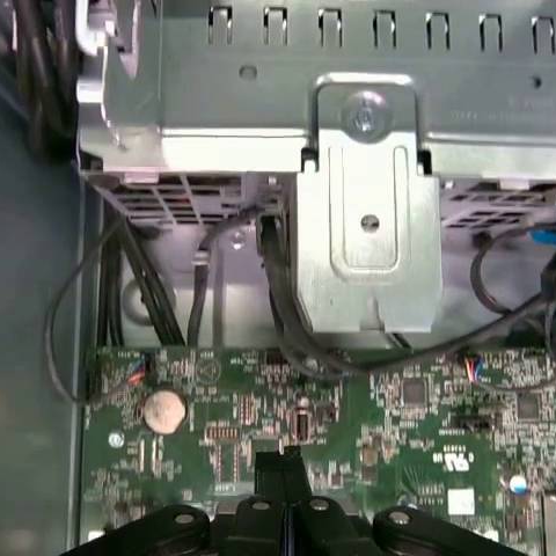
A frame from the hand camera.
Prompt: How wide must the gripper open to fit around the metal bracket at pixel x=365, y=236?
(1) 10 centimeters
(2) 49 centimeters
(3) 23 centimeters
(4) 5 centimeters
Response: 4

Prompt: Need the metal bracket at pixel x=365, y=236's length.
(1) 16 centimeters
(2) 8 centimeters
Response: 2

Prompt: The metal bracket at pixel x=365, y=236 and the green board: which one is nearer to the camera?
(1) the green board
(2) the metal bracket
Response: 2

